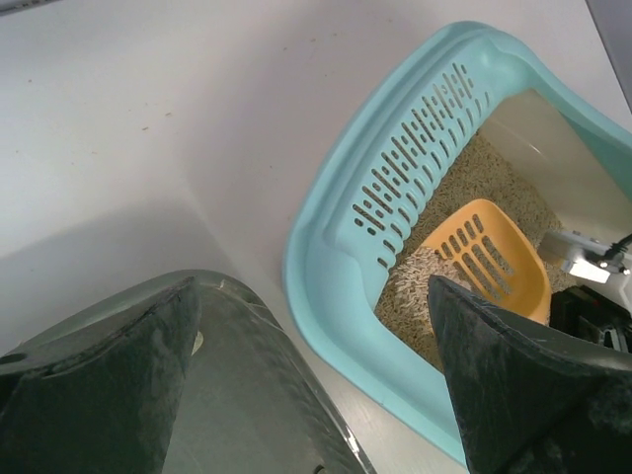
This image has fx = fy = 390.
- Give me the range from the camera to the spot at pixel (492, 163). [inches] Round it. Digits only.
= 17
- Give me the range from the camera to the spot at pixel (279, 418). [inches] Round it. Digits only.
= 13
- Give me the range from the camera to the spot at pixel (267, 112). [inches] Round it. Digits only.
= 14
